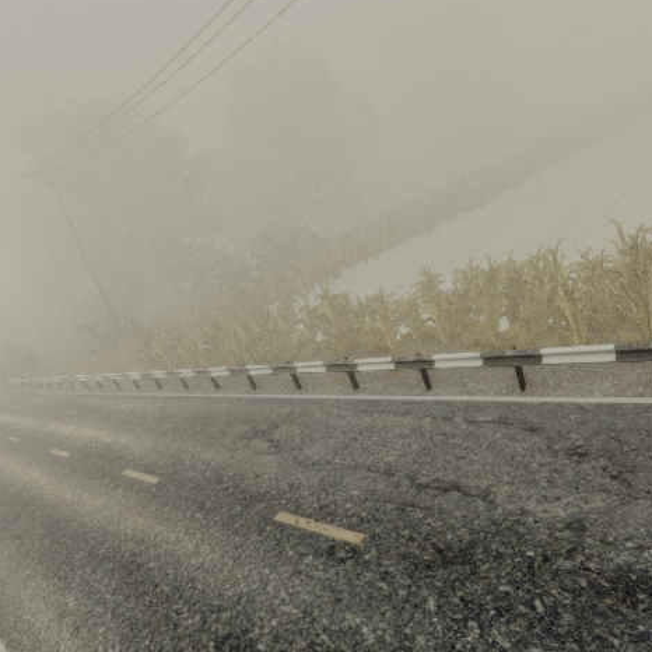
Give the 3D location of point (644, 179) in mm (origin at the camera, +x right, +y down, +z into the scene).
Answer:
(15112, -6846, 21551)

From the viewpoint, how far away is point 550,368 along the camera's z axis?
8.45 meters

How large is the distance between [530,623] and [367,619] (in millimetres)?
1707

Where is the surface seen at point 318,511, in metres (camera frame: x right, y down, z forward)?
(-0.11, 2.89, 6.73)

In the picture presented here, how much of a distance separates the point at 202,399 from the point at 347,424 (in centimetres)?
676

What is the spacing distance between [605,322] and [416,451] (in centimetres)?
471

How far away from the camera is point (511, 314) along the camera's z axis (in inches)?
453

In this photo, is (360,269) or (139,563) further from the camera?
(360,269)

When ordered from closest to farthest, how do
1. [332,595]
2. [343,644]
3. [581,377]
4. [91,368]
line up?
[343,644]
[332,595]
[581,377]
[91,368]

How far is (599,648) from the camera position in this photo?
11.8 ft

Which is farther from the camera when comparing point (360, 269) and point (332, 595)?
point (360, 269)

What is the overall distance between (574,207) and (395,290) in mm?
9853

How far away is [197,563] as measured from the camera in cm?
671

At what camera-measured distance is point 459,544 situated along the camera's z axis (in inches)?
203

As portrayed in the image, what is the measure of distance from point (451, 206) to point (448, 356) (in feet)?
73.7

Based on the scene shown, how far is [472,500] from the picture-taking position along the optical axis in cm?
575

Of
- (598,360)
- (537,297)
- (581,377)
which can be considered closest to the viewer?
(598,360)

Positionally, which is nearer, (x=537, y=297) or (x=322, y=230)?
(x=537, y=297)

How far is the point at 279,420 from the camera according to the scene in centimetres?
1043

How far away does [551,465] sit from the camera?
5.82m
